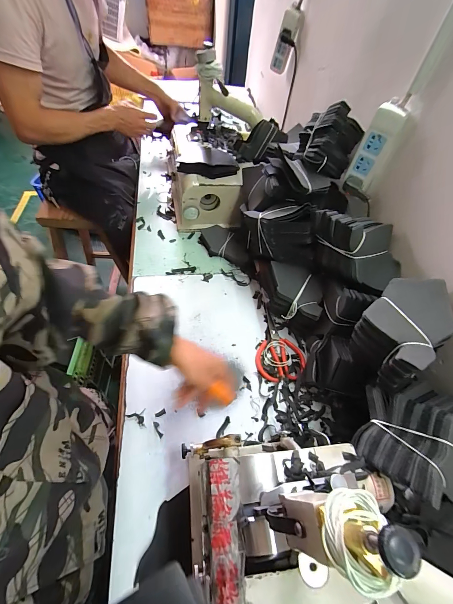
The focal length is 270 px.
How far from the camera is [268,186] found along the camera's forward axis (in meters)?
0.632

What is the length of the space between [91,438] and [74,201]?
30.10 inches

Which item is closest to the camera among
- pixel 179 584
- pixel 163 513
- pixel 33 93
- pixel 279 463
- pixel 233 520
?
pixel 179 584

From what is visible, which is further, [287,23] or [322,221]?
[287,23]

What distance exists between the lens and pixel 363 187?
1.930 feet

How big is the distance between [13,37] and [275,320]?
2.670 feet

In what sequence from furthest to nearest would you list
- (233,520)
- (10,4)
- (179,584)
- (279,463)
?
(10,4) → (279,463) → (233,520) → (179,584)

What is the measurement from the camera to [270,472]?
14.40 inches

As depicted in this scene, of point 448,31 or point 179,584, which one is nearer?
point 179,584

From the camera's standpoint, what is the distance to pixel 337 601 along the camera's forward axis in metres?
0.300

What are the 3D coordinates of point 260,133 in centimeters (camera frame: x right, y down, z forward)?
(9.9, -48.2, 78.0)

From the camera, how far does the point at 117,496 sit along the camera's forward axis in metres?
0.449

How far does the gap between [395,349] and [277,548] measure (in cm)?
29.4

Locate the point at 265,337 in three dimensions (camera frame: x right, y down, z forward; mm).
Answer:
(92, 85, 645)

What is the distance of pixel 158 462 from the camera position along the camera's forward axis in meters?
0.478

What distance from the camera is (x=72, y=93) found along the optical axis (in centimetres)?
72.0

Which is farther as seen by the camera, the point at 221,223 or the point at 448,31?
the point at 221,223

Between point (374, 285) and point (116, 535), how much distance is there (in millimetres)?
608

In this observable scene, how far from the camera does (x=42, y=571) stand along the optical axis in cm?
25.7

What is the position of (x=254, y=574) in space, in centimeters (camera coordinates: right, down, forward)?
(3.1, 31.0, 31.0)

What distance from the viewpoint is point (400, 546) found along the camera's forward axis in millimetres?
153

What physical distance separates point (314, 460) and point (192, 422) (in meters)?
0.236

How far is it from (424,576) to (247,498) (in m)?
0.183
